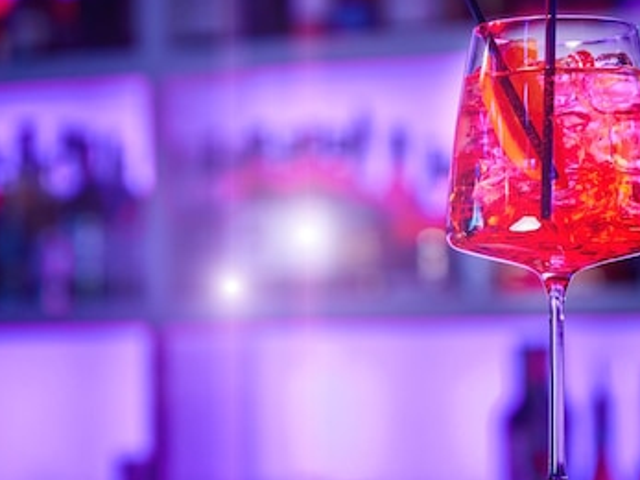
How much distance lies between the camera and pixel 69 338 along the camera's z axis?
106 inches

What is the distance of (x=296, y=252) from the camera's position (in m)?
2.39

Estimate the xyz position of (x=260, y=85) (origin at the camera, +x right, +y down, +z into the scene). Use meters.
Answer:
(-0.09, -0.25, 2.48)

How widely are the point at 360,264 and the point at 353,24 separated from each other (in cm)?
36

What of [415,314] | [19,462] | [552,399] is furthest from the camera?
[19,462]

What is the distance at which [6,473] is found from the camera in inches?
109

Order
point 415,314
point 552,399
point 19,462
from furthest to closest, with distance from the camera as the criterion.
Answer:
point 19,462
point 415,314
point 552,399

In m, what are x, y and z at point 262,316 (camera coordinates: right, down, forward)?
(-0.08, 0.11, 2.31)

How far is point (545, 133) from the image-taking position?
2.69ft

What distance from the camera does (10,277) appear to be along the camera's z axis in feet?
8.49

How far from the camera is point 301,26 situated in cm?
235

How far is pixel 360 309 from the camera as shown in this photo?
2.27 metres

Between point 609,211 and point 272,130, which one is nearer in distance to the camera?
point 609,211

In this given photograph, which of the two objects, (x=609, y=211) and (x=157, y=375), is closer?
(x=609, y=211)

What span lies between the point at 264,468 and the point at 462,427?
32 cm

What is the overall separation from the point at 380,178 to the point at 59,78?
1.76ft

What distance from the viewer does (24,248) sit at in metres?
2.60

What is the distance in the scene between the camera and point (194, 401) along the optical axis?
244 cm

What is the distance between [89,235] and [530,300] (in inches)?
30.3

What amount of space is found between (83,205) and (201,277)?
28 cm

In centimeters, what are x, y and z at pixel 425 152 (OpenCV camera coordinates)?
(17, -14, 246)

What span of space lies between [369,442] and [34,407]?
2.09ft

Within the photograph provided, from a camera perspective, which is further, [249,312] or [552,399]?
[249,312]
